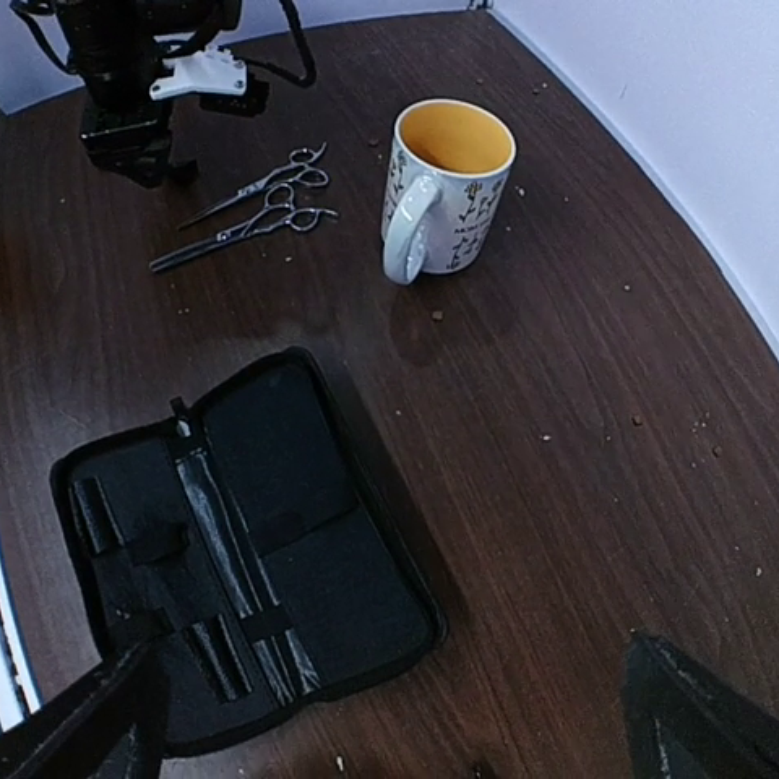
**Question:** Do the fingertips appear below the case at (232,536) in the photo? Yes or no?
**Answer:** Yes.

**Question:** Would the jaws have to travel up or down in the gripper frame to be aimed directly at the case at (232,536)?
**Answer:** Move the gripper down.

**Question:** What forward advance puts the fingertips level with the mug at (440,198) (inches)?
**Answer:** 12.6 in more.

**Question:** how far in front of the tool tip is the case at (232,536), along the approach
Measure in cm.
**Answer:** 21.1 cm along the approach axis.

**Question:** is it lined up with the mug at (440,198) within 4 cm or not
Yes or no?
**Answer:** No

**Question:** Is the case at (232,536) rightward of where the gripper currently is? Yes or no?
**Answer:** No

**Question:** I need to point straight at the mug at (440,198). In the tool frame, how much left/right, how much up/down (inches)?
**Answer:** It's 1.3 in right and 2.3 in up in the gripper's frame.

